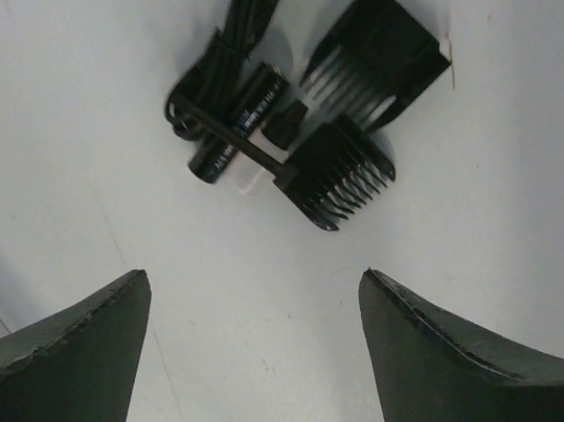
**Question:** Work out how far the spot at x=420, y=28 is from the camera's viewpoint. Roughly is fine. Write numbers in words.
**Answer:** One hundred ninety-nine millimetres.

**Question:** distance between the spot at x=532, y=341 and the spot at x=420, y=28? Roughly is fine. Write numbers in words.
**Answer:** One hundred sixty-five millimetres.

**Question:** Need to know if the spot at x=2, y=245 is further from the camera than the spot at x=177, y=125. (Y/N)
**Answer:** Y.

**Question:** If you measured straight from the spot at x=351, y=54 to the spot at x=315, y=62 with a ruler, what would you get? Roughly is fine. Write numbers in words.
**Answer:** Seventeen millimetres.

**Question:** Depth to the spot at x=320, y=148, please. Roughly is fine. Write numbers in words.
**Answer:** Two hundred twenty-three millimetres.

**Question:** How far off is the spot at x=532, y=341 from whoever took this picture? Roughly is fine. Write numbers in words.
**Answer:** Two hundred thirty-five millimetres.

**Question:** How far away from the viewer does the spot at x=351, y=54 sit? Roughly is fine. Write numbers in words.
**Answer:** Two hundred six millimetres.

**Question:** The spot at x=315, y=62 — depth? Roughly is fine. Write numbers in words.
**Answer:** Two hundred eleven millimetres.

